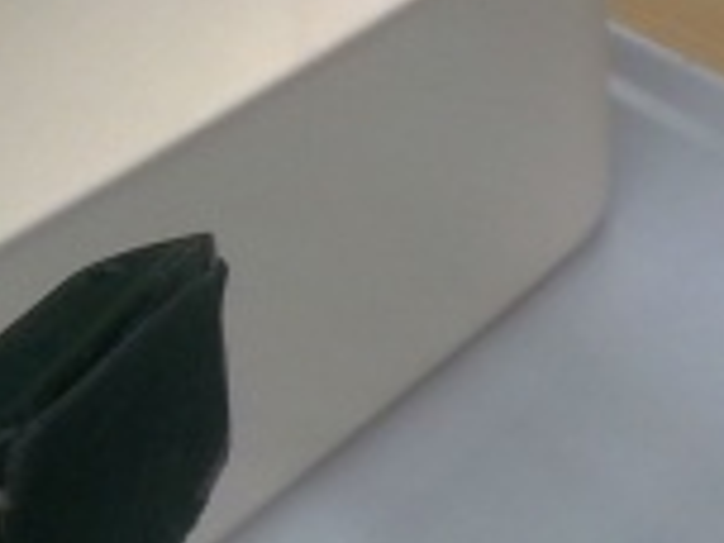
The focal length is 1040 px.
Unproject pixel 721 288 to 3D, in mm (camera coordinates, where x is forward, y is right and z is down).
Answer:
(348, 126, 6)

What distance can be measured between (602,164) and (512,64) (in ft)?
0.26

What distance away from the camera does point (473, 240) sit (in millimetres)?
314

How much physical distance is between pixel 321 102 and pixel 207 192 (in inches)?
1.30

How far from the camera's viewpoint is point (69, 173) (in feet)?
1.39

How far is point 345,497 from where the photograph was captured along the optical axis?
0.33m

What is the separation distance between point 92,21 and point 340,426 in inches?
7.24

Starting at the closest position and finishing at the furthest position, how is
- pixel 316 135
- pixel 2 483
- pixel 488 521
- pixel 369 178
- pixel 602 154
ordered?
pixel 2 483 → pixel 316 135 → pixel 369 178 → pixel 488 521 → pixel 602 154

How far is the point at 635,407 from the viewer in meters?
0.33

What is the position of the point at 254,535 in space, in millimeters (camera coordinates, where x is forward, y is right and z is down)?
(328, -31, 80)

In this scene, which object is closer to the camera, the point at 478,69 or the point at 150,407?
the point at 150,407

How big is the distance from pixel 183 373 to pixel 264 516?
25.4 cm

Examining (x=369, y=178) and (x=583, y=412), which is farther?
(x=583, y=412)

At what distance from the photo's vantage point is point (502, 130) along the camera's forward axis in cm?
29.3

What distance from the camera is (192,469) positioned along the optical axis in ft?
0.29

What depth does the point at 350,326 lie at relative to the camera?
11.69 inches

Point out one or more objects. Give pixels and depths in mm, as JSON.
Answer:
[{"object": "bin wall", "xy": [326, 240], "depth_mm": 270}]

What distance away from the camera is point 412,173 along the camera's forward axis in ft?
0.91
